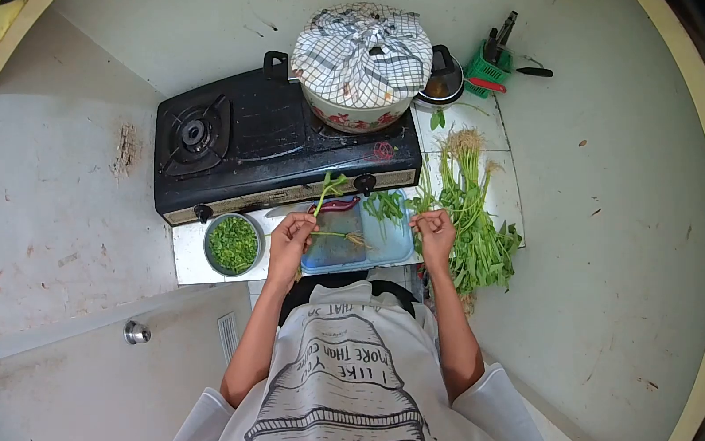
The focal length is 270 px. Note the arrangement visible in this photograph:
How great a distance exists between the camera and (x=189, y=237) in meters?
0.71

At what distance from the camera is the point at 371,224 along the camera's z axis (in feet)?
2.34

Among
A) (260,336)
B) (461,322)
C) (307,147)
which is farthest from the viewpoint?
(307,147)

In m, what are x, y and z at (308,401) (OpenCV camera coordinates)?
(-0.046, 0.194, 0.244)

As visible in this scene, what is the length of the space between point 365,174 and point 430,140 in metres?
0.26

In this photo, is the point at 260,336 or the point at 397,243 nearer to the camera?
the point at 260,336

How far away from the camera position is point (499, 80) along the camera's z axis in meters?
0.66

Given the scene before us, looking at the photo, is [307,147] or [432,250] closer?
[432,250]

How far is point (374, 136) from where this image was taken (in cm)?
60.9

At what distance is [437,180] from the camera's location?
739mm

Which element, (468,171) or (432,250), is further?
(468,171)

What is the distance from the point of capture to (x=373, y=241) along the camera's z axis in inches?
27.90

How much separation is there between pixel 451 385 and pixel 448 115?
0.72 m

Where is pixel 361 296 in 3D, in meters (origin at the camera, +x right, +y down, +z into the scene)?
(0.018, 0.143, 0.503)

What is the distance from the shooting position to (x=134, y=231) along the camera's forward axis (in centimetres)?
53.0

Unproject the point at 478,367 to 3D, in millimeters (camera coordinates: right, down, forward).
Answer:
(228, 256, 396)

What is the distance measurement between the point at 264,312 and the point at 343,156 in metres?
0.38

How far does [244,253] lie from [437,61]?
64.0 centimetres

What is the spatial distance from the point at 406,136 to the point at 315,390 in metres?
0.55

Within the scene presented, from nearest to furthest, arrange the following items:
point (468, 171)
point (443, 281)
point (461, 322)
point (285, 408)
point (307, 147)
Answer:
point (285, 408) → point (461, 322) → point (443, 281) → point (307, 147) → point (468, 171)

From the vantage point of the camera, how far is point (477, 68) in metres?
0.66

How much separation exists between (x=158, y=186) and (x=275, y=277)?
0.47 m

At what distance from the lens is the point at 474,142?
69.3 cm
